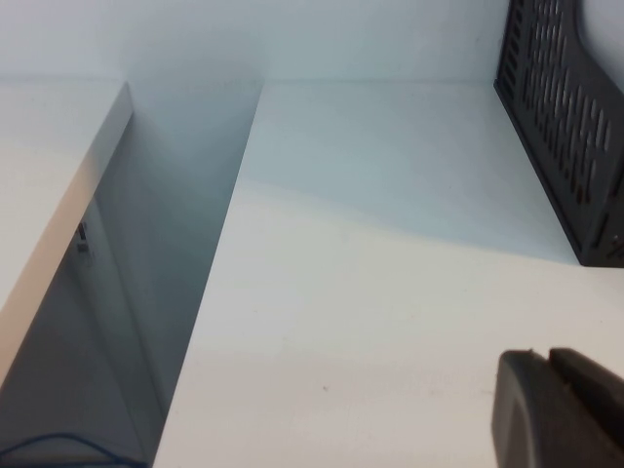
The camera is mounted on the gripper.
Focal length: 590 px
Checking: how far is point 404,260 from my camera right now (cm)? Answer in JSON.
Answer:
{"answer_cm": 37.7}
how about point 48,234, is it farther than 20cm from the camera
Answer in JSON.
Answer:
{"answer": true}
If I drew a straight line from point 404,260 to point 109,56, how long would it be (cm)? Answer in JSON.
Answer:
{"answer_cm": 35.9}
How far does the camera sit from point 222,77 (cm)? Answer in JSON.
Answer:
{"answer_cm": 57.1}
